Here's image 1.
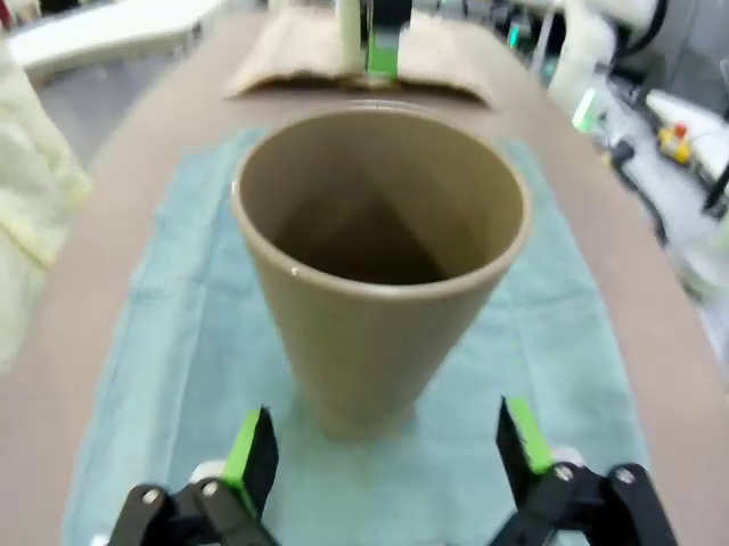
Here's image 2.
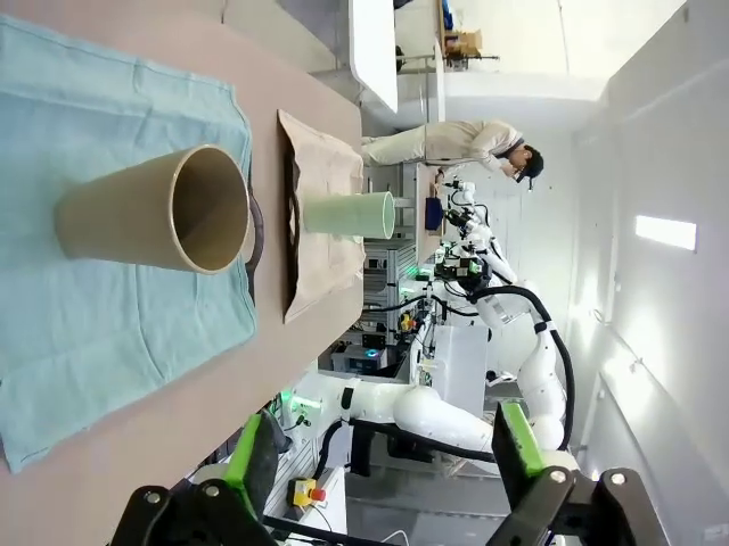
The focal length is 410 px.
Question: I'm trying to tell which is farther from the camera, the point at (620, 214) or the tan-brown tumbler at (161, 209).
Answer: the point at (620, 214)

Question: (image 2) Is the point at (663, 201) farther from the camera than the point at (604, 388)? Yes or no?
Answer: no

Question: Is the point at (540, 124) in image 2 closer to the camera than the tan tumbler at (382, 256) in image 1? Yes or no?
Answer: no

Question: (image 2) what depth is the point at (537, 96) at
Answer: 328.8 cm

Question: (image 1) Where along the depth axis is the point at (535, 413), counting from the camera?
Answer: 23.6 cm

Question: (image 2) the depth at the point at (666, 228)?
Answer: 232.1 cm

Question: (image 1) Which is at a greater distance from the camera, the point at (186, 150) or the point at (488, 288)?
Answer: the point at (186, 150)

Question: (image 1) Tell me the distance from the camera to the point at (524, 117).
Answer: 50.6 cm

